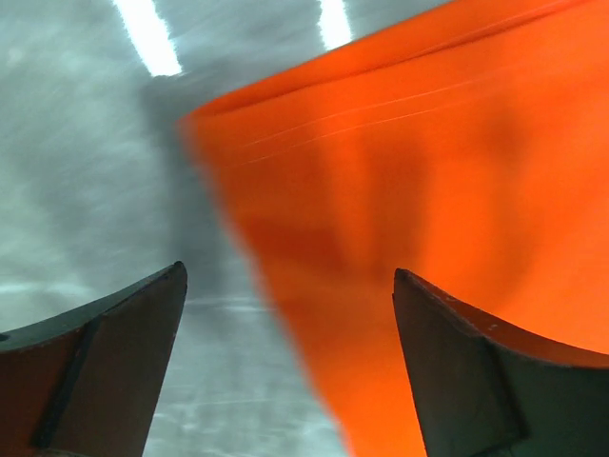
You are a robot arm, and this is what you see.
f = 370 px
Question: Looking at this photo, what's the depth of the spot at pixel (447, 266)? [cm]
Answer: The camera is 16.7 cm from the spot at pixel (447, 266).

Question: What's the distance from my viewpoint to the spot at pixel (496, 148)? [cm]
Answer: 14.1 cm or so.

Question: Depth difference? the spot at pixel (265, 361) vs. the spot at pixel (407, 307). [cm]
Answer: The gap is 6.0 cm.

Question: From this vantage point, how far off is the spot at pixel (487, 341)? [cm]
Answer: The camera is 7.7 cm from the spot at pixel (487, 341).

Question: Can you tell if the spot at pixel (216, 379) is closer to the camera than the spot at pixel (14, 75)?
Answer: no

Question: How far off is the spot at pixel (496, 148) from the spot at pixel (14, 75)? [cm]
Answer: Roughly 16.9 cm.

